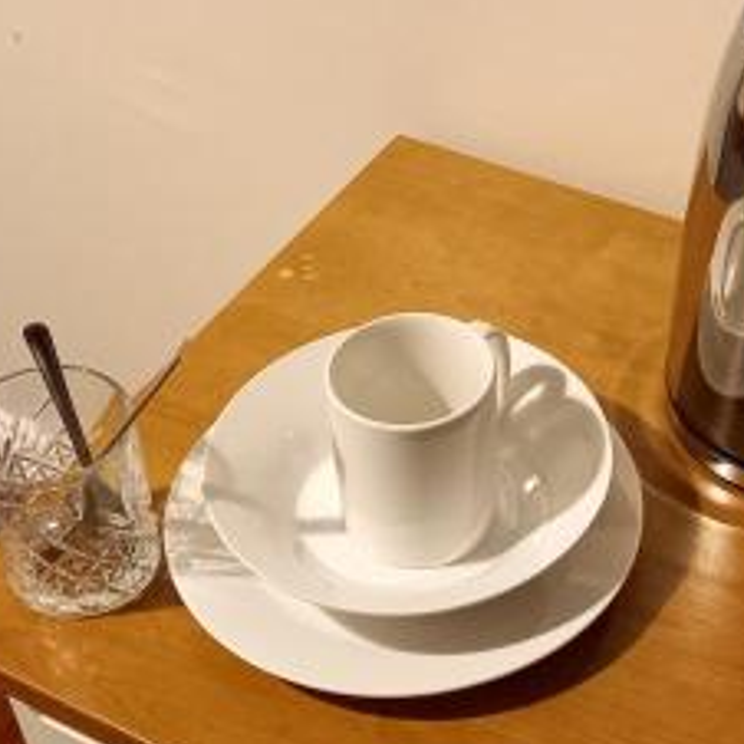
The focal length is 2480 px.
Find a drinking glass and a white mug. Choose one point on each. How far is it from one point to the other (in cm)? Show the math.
Drinking glass: pixel (60, 495), depth ≈ 105.3 cm
White mug: pixel (419, 432), depth ≈ 99.3 cm
Gap across the image ≈ 15.5 cm
Depth gap = 105.3 − 99.3 = 6.0 cm
Distance = √(gap across the image² + depth gap²) = √(15.5² + 6.0²) = 16.6 cm
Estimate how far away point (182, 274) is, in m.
1.513
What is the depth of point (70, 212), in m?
1.535
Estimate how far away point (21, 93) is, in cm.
146.8
